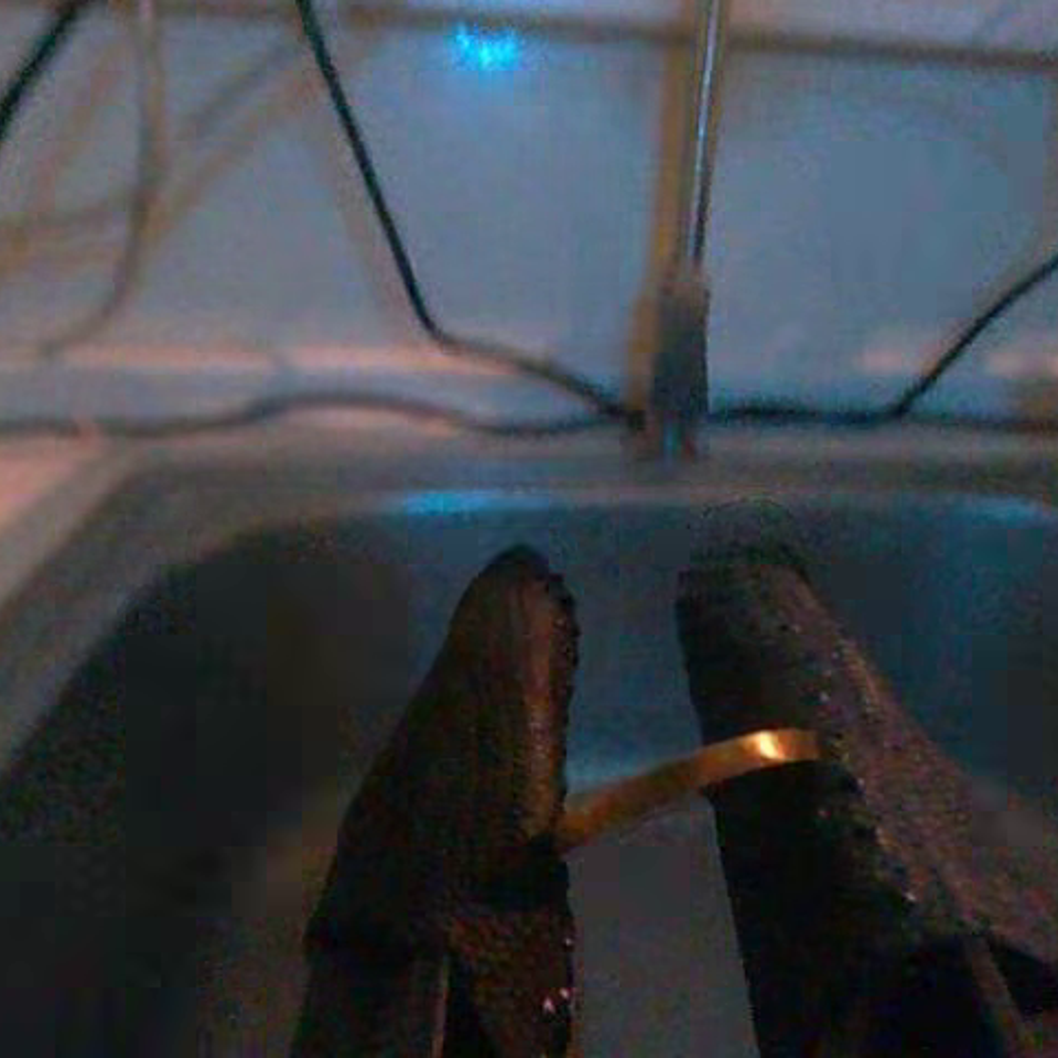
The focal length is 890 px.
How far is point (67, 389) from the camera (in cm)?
45.7
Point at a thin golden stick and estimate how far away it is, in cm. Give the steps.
Position in the image: (691, 774)
Opposite edges: (559, 827), (817, 732)
Apparent span = √((817 − 559)² + (827 − 732)²) = 275 px
Actual span ≈ 2.1 cm
Depth = focal length × actual span / apparent span = 890 × 2.1 / 275 = 6.8 cm
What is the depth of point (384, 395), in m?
0.479
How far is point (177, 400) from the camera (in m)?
0.465
